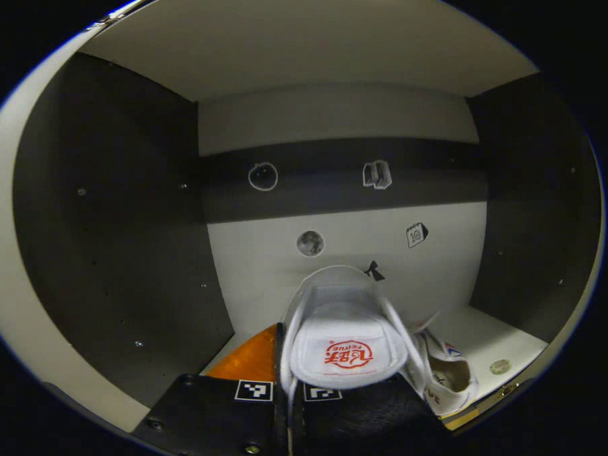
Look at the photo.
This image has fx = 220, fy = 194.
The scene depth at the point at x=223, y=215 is 24 cm.
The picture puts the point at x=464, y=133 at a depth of 19 cm.
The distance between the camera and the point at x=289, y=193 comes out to 23 cm.
